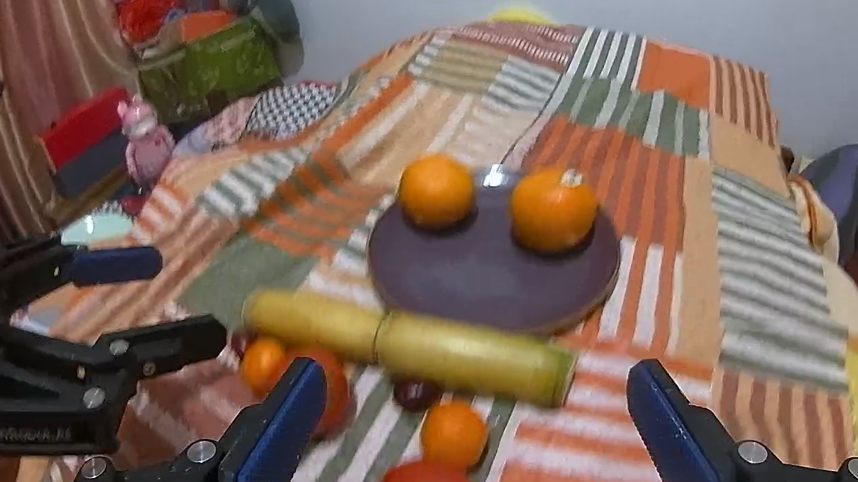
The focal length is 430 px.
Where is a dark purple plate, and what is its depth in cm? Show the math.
Position in the image: (469, 272)
Endpoints: (376, 223), (617, 271)
Size in the image = sqrt((617 - 376)^2 + (271 - 223)^2) = 246 px
Physical size ≈ 19.3 cm
Depth = focal length * physical size / size in the image = 430 * 19.3 / 246 = 33.7 cm
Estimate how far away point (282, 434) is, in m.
0.075
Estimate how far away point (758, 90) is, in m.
0.549
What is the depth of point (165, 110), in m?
1.233
